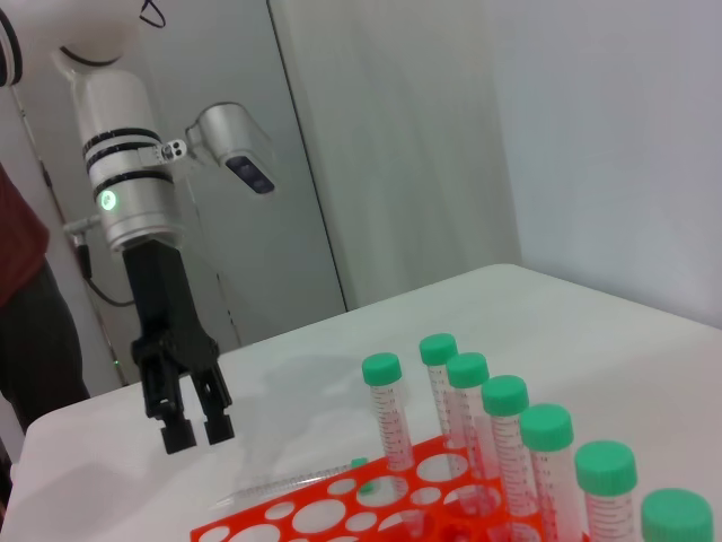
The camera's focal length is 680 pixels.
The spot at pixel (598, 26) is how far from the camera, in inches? 25.3
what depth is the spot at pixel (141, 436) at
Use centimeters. 68.5
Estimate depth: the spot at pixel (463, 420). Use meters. 0.389
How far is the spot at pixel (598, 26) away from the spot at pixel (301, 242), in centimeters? 143.5
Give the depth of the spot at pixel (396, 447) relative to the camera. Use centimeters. 41.8
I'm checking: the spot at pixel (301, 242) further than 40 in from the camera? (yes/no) Yes
